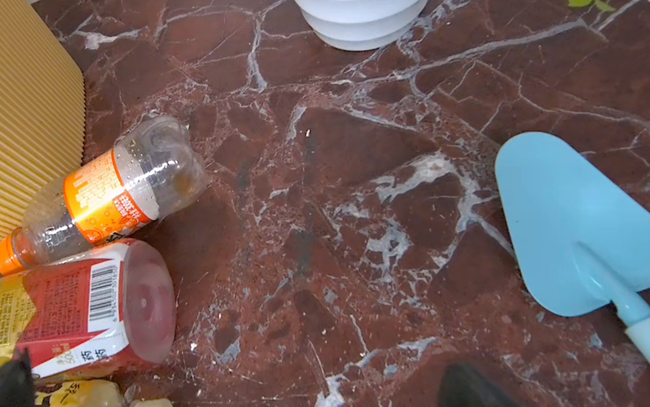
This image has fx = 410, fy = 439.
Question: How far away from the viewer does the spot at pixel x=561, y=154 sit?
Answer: From the viewpoint of this photo, the spot at pixel x=561, y=154 is 26.8 centimeters away.

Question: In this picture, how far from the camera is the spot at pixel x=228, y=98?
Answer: The z-distance from the camera to the spot at pixel x=228, y=98 is 33.1 centimeters.

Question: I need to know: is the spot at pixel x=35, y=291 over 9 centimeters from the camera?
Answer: Yes.

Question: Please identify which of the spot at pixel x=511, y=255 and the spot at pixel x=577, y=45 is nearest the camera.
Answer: Of the spot at pixel x=511, y=255 and the spot at pixel x=577, y=45, the one in front from the camera's view is the spot at pixel x=511, y=255.

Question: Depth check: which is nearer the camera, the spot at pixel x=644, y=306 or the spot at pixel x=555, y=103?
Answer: For the spot at pixel x=644, y=306 versus the spot at pixel x=555, y=103, closer to the camera is the spot at pixel x=644, y=306.

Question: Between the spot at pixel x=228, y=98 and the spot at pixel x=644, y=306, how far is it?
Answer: The segment joining the spot at pixel x=644, y=306 and the spot at pixel x=228, y=98 has a length of 27.4 centimeters.

